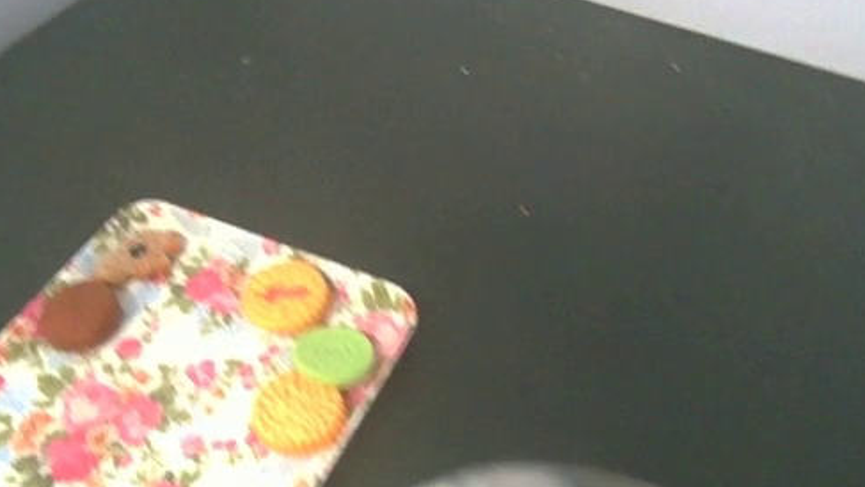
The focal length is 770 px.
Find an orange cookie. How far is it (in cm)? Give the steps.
Position in the image: (301, 406)
Opposite edges: (256, 399), (340, 434)
Span in pixels = √((340 - 256)² + (434 - 399)²) = 91 px
Actual span ≈ 4.8 cm
Distance = focal length × actual span / span in pixels = 770 × 4.8 / 91 = 40.6 cm
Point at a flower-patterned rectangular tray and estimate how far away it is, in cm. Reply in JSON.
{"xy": [80, 468], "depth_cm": 39.5}
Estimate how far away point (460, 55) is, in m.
0.59
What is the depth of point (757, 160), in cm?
50.1
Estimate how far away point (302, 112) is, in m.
0.56
